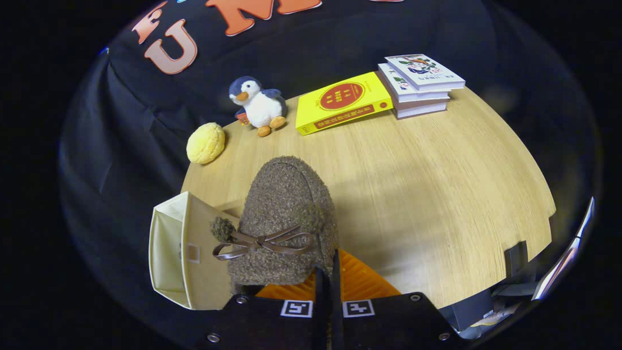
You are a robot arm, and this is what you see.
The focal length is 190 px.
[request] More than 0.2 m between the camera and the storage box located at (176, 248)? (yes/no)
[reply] Yes
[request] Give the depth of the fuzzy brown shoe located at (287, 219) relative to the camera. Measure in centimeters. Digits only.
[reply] 13.3
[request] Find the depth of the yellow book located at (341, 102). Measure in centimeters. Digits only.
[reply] 45.9
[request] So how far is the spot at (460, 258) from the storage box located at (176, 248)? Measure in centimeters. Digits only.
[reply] 65.6
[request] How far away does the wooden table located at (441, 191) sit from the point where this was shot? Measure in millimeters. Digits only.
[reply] 294
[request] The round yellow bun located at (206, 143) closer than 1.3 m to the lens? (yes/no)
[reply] Yes
